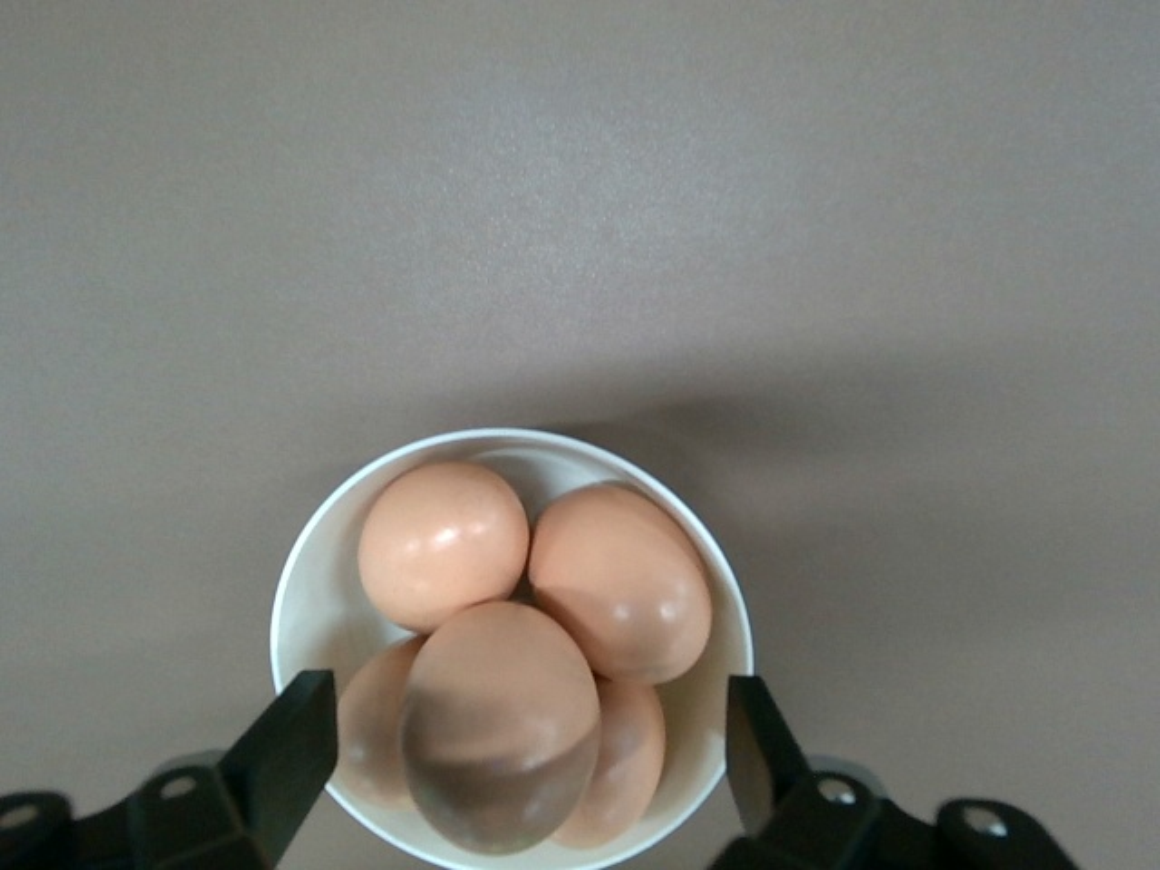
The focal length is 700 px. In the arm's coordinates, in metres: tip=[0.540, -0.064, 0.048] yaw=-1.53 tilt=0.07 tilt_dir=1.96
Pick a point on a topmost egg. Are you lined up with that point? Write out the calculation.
Topmost egg: at (499, 725)
Spot straight below the gripper: (538, 693)
Gap right in the image ≈ -0.006 m
Gap up in the image ≈ 0.003 m
Image right, in the arm's axes = (cos(yaw), sin(yaw)) = (cos(-1.53), sin(-1.53)) = (0.041, -0.999)
Image up, in the arm's axes = (-sin(yaw), cos(yaw)) = (0.999, 0.041)
Move = gap right * image right + gap up * image up = -0.006 * (0.041, -0.999) + 0.003 * (0.999, 0.041) = (0.003, 0.006) m
Goal = tip + move = (0.540, -0.064) + (0.003, 0.006) = (0.543, -0.058) m
Length of the move = sqrt(0.003^2 + 0.006^2) = 0.007 m
Lined up (within 0.02 m)? 0.007 < 0.02, so yes
